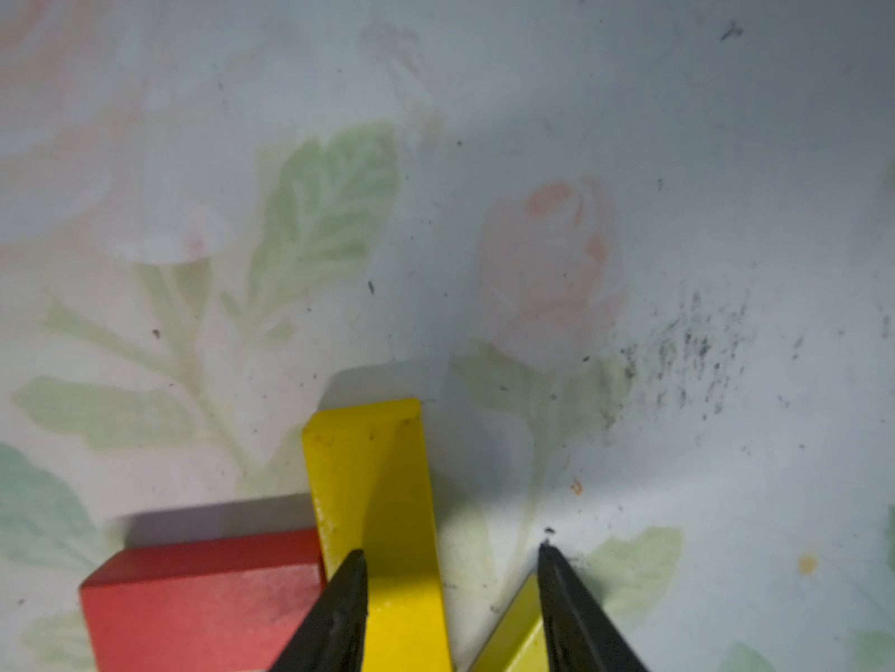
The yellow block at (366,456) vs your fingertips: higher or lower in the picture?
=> higher
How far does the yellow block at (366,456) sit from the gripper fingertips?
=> 3.1 cm
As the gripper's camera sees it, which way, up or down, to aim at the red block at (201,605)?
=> down
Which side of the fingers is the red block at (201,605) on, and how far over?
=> left: 6.3 cm
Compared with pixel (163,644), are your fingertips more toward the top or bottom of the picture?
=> top
